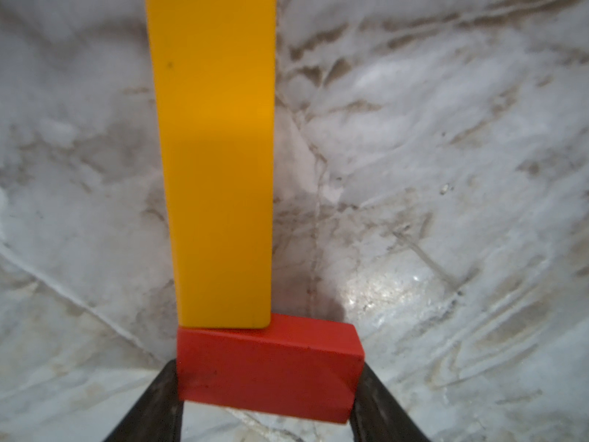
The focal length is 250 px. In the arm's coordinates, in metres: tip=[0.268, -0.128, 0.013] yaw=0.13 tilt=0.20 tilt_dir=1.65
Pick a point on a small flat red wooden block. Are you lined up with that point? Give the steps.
Small flat red wooden block: pixel (272, 355)
Going straight down, the gripper lands at: (265, 370)
Gap right in the image ≈ 0.003 m
Gap up in the image ≈ 0.016 m
Image right, in the arm's axes = (cos(yaw), sin(yaw)) = (cos(0.13), sin(0.13)) = (0.992, 0.130)
Image up, in the arm's axes = (-sin(yaw), cos(yaw)) = (-0.130, 0.992)
Move = gap right · image right + gap up · image up = 0.003 · (0.992, 0.130) + 0.016 · (-0.130, 0.992) = (0.001, 0.016) m
New position = tip + move = (0.268, -0.128) + (0.001, 0.016) = (0.269, -0.112) m
Distance to move = √(0.001² + 0.016²) = 0.016 m
Lined up (within 0.02 m)? 0.016 < 0.02, so yes
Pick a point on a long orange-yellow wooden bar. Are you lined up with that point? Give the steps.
Long orange-yellow wooden bar: pixel (219, 164)
Going straight down, the gripper lands at: (265, 370)
Gap right in the image ≈ -0.012 m
Gap up in the image ≈ 0.072 m
Image right, in the arm's axes = (cos(yaw), sin(yaw)) = (cos(0.13), sin(0.13)) = (0.992, 0.130)
Image up, in the arm's axes = (-sin(yaw), cos(yaw)) = (-0.130, 0.992)
Move = gap right · image right + gap up · image up = -0.012 · (0.992, 0.130) + 0.072 · (-0.130, 0.992) = (-0.021, 0.070) m
New position = tip + move = (0.268, -0.128) + (-0.021, 0.070) = (0.247, -0.058) m
Distance to move = √((-0.021)² + 0.070²) = 0.073 m
Lined up (within 0.02 m)? 0.073 ≥ 0.02, so no
